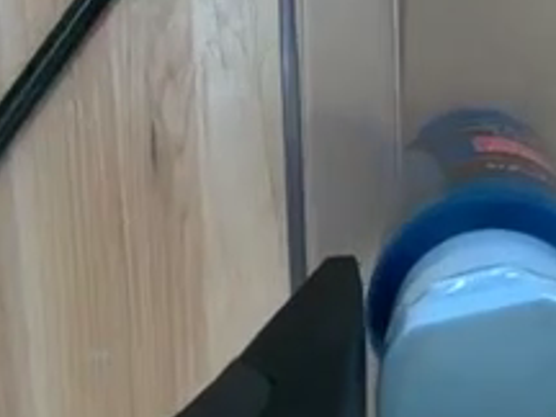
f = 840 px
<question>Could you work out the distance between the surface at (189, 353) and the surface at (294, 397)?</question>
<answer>I get 14.2cm.</answer>
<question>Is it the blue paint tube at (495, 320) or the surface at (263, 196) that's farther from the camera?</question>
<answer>My answer is the surface at (263, 196).</answer>
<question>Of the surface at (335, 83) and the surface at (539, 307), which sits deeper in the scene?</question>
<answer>The surface at (335, 83) is further.</answer>
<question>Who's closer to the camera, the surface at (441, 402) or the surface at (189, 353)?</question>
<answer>The surface at (441, 402), by the look of it.</answer>
